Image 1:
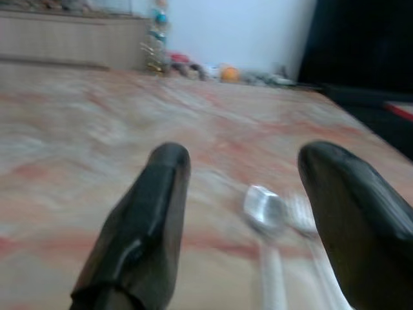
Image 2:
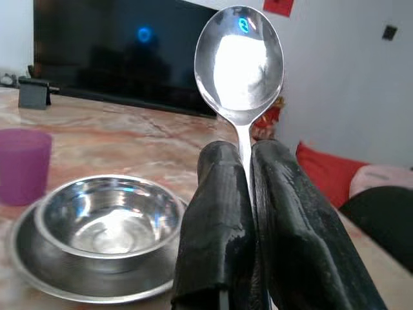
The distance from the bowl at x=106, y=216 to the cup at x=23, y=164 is 10.7cm.
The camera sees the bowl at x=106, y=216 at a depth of 29.4cm.
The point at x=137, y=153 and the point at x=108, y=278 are 34.7cm apart.
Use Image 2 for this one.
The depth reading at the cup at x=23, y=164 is 28.3cm.
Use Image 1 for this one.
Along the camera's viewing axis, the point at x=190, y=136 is 46.4cm out.
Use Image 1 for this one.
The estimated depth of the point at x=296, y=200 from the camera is 32.0cm.
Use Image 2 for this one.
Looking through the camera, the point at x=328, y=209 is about 6.4cm away.
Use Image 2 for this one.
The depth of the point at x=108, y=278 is 20.7cm.
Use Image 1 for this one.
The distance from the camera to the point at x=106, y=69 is 94.5cm.
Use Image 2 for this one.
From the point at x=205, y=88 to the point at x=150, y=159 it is 41.7cm.
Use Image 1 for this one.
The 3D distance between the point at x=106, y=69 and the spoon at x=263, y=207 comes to 86.3cm.
